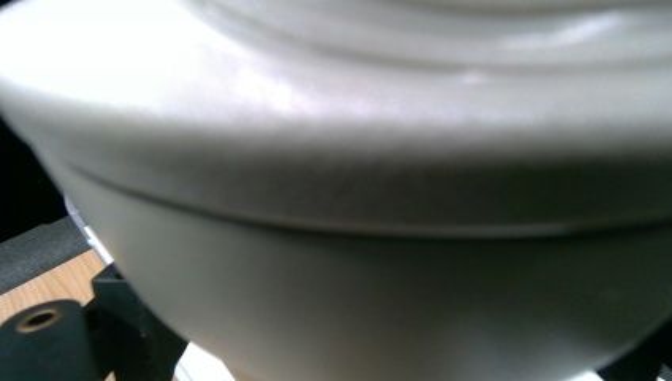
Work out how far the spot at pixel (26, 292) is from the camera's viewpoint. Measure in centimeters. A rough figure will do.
About 43 centimeters.
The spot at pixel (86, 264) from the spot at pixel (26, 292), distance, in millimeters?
About 67 millimeters.
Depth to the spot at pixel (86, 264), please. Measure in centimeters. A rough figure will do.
About 47 centimeters.
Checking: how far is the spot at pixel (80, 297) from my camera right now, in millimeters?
About 427 millimeters.
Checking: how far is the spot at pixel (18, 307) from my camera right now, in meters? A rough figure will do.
About 0.42 meters.
